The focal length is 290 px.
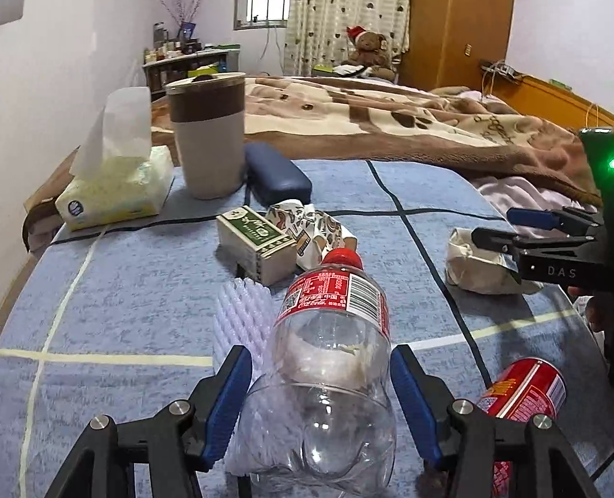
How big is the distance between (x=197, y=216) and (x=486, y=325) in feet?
0.921

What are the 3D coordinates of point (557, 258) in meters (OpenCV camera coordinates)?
(0.153, 0.002, 0.129)

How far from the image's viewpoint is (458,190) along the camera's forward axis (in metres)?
0.351

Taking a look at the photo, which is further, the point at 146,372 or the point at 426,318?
the point at 426,318

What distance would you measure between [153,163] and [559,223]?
410 millimetres

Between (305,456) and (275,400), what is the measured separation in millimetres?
23

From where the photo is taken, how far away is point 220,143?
275mm

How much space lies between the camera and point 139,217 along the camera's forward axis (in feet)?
0.905

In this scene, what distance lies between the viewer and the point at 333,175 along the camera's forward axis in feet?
1.157

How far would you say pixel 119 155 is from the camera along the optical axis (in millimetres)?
248

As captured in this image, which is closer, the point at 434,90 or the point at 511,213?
the point at 511,213

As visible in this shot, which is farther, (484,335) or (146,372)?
(484,335)

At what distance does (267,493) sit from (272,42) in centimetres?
273.6

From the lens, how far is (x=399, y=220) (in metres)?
0.283

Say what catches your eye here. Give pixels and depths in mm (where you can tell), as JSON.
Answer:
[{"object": "dark blue glasses case", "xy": [275, 174]}, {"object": "wooden wardrobe", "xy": [459, 16]}, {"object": "blue cloth", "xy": [147, 293], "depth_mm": 199}, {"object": "brown band", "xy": [208, 103]}, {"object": "tissue pack", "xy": [114, 190], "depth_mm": 250}, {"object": "small window", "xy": [261, 4]}]

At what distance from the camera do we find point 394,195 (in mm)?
317

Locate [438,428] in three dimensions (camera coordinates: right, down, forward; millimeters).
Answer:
(36, 48, 61)

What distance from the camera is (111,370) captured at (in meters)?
0.146
